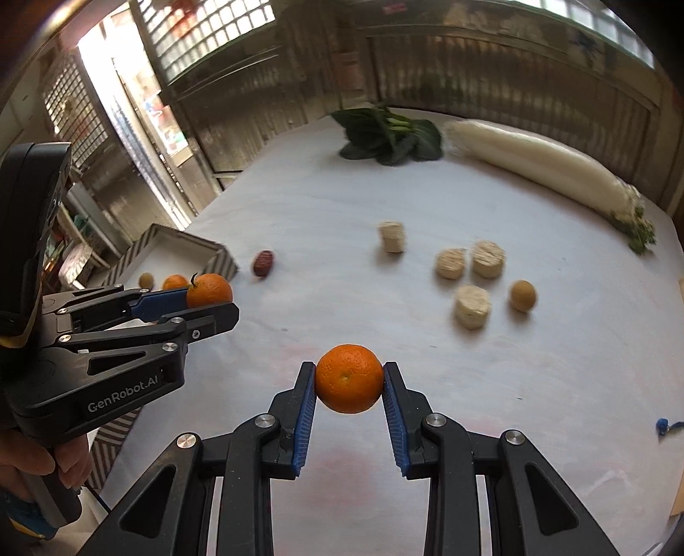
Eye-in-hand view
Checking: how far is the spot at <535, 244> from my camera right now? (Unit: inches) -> 8.3 in
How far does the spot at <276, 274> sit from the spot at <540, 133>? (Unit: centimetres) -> 55.3 cm
